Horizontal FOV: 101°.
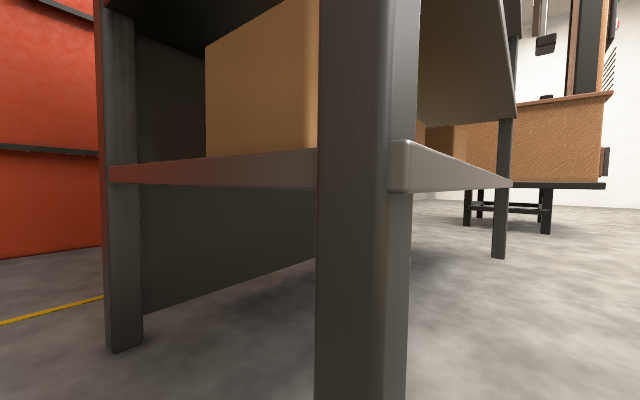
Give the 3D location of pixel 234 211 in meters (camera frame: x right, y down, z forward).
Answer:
(-0.316, 0.043, 0.976)

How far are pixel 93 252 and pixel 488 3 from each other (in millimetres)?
2134

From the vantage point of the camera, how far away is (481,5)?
57.7cm

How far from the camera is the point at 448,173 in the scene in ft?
0.922

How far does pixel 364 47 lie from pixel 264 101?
293mm

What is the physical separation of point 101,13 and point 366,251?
81.4cm

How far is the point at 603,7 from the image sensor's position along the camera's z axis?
217.8 centimetres

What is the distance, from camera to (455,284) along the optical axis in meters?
1.167

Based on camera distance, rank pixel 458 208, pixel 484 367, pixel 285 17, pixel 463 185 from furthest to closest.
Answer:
pixel 458 208, pixel 484 367, pixel 285 17, pixel 463 185

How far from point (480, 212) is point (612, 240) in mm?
1389

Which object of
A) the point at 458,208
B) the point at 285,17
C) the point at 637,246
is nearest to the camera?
the point at 285,17

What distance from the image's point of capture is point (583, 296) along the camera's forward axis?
1.060m

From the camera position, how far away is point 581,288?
1.144 metres

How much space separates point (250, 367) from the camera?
2.047 feet

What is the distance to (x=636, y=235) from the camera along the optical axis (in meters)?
2.448

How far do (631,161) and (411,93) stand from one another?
8.597 meters

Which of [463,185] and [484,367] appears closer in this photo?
[463,185]

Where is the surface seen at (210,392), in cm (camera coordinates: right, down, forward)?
(-22.7, 39.9, 54.8)

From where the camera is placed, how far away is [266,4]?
0.585m

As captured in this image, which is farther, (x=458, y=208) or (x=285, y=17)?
(x=458, y=208)

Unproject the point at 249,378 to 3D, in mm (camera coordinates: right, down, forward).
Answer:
(-157, 398, 589)

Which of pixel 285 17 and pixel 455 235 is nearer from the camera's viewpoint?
pixel 285 17

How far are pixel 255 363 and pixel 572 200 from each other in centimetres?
833.9
